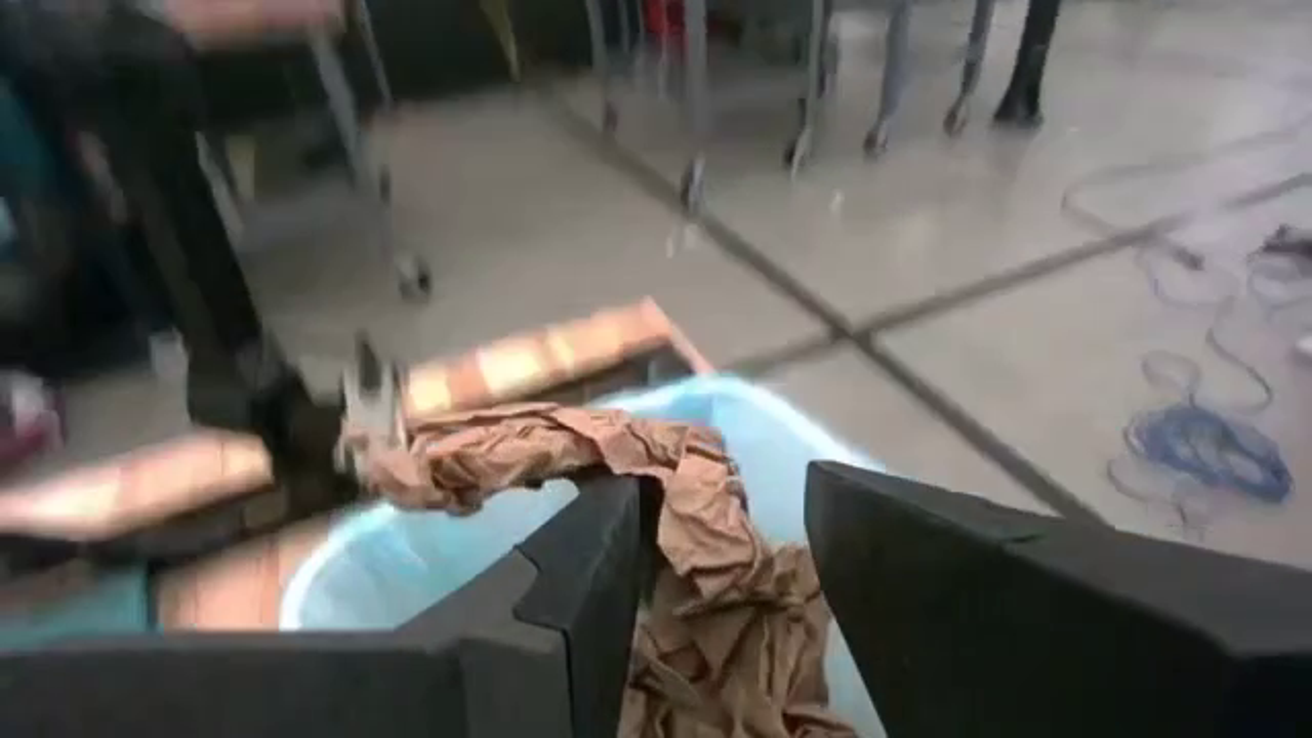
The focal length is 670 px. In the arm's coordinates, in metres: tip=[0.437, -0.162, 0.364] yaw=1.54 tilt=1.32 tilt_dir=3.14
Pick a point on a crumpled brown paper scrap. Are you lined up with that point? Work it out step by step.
Crumpled brown paper scrap: at (698, 513)
Spot straight below the gripper: (724, 499)
Offset right in the image ≈ -0.005 m
Offset up in the image ≈ -0.004 m
Image right, in the arm's axes = (cos(yaw), sin(yaw)) = (cos(1.54), sin(1.54)) = (0.031, 1.000)
Image up, in the arm's axes = (-sin(yaw), cos(yaw)) = (-1.000, 0.031)
Move = offset right · image right + offset up · image up = -0.005 · (0.031, 1.000) + (-0.004) · (-1.000, 0.031) = (0.004, -0.005) m
Goal = tip + move = (0.437, -0.162) + (0.004, -0.005) = (0.441, -0.167) m
Length of the move = √(0.004² + (-0.005)²) = 0.006 m
Lined up (within 0.02 m)? 0.006 < 0.02, so yes
